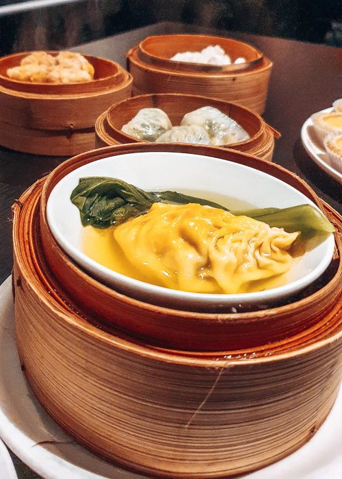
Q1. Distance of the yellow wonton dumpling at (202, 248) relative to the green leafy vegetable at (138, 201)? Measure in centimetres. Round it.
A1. about 5 centimetres

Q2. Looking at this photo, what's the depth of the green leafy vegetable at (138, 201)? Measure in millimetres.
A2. about 340 millimetres

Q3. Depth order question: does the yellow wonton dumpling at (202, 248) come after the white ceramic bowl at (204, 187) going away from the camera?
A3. no

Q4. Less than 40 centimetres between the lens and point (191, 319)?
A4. yes

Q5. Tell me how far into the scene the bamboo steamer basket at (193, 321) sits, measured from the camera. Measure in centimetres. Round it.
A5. about 25 centimetres

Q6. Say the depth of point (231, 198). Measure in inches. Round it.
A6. about 14 inches

